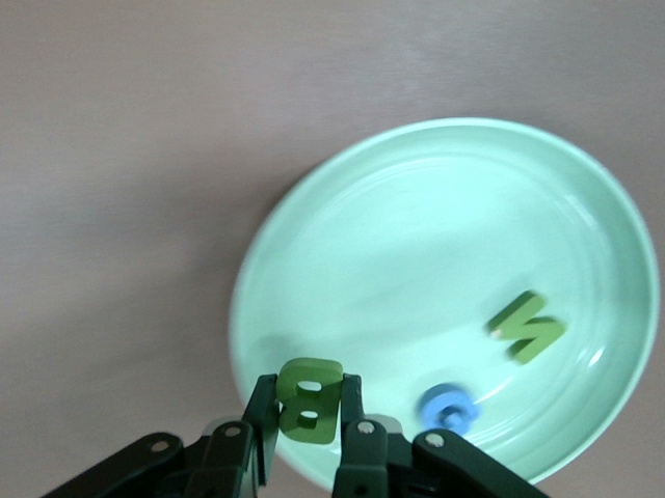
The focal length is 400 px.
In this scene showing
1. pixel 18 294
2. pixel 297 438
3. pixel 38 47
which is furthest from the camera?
pixel 18 294

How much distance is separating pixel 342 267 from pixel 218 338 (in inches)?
2.98

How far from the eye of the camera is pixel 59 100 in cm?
17.8

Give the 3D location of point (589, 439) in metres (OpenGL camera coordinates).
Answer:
(0.130, -0.097, -0.203)

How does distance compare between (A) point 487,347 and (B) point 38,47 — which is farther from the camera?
(A) point 487,347

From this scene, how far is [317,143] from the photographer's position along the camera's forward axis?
0.188 meters

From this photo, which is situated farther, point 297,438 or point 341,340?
point 341,340

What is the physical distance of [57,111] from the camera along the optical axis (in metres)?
0.179

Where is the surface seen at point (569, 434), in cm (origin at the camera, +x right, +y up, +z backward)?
(12.4, -9.7, -21.0)

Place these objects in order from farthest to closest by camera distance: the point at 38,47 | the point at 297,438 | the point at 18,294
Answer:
1. the point at 18,294
2. the point at 38,47
3. the point at 297,438

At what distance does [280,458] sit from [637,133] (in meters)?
0.254

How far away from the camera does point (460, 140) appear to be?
0.175 m

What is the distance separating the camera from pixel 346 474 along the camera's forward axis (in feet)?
0.295

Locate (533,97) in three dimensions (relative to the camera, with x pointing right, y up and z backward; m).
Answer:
(0.093, 0.072, -0.187)

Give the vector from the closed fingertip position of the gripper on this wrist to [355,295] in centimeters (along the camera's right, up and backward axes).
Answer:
(2.1, 3.7, -4.0)

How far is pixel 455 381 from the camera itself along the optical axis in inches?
8.60

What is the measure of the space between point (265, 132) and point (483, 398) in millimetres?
183

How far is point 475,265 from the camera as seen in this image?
0.202 meters

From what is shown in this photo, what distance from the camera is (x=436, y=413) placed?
8.52 inches

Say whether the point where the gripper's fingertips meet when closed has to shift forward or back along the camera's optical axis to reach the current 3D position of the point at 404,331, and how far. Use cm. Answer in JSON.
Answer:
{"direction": "forward", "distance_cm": 4.6}

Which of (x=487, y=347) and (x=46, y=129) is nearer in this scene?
(x=46, y=129)

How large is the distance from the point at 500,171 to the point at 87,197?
19.5cm

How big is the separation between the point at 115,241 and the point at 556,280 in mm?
222

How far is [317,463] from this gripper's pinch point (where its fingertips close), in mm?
63

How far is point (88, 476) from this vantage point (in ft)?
0.318

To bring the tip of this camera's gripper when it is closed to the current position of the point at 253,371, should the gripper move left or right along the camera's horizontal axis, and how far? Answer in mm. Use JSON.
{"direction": "left", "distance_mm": 28}

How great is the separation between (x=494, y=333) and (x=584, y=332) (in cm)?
5.0
